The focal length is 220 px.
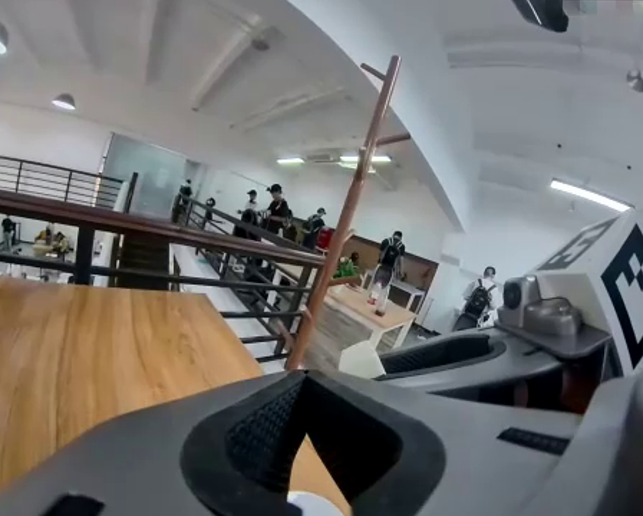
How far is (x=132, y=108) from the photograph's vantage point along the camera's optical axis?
332.0cm

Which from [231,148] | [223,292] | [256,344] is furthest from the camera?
[231,148]

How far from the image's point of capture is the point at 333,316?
326.5cm

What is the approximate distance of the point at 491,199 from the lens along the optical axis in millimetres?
3493

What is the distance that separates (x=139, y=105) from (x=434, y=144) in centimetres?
592.9

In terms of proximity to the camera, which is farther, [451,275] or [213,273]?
[451,275]

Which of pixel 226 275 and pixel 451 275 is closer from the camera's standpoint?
pixel 226 275

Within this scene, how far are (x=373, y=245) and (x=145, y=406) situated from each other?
487.2 cm

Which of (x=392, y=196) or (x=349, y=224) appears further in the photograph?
(x=392, y=196)

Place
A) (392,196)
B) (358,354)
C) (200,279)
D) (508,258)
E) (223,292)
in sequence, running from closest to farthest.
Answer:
(358,354), (200,279), (223,292), (508,258), (392,196)

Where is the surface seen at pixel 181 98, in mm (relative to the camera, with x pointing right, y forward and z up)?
(-3309, 3962, 3920)

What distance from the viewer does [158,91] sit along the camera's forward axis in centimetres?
354.7

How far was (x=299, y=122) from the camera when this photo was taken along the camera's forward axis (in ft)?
13.665

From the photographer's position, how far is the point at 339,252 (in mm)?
544

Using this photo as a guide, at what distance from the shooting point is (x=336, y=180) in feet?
16.792

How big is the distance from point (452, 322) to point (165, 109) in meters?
7.765

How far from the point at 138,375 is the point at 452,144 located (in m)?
3.195

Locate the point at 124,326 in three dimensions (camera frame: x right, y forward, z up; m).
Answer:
(-0.510, 0.419, -0.177)

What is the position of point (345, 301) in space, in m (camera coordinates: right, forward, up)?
(0.173, 1.546, -0.312)

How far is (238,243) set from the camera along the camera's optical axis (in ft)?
3.113

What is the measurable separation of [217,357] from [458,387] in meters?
0.563

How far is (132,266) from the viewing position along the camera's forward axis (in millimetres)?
3423

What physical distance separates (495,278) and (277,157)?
231.20 inches
